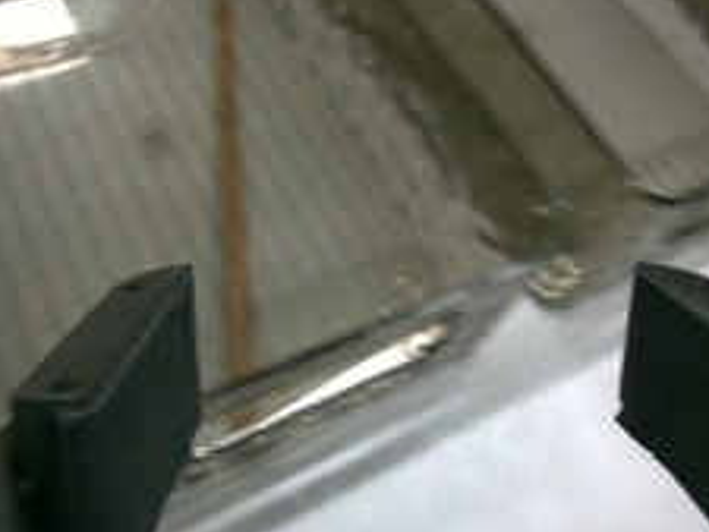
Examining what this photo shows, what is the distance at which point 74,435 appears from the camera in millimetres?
65

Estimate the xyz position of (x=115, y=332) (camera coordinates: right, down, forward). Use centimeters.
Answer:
(-2.8, 0.8, 8.1)

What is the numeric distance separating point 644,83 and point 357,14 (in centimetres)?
16.3

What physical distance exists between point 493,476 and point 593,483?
3.6cm

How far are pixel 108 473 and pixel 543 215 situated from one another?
0.147 m

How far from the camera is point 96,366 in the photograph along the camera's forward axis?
7.3 centimetres

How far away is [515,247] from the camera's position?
8.19 inches

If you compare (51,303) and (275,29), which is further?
(275,29)

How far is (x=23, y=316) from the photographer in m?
0.225

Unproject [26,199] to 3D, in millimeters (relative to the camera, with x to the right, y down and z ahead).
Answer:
(-118, -24, 246)

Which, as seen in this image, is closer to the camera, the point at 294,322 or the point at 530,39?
the point at 294,322

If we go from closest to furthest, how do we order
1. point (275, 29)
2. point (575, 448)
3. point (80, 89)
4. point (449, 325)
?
point (449, 325) < point (575, 448) < point (80, 89) < point (275, 29)

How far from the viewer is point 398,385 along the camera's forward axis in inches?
9.16

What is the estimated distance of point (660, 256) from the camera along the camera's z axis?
0.875 feet

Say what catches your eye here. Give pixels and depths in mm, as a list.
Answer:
- chopstick (231, 168): 265 mm

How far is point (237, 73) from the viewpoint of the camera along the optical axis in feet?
0.947

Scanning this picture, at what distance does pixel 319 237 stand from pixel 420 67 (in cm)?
7.4

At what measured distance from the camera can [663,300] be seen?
9.1 centimetres
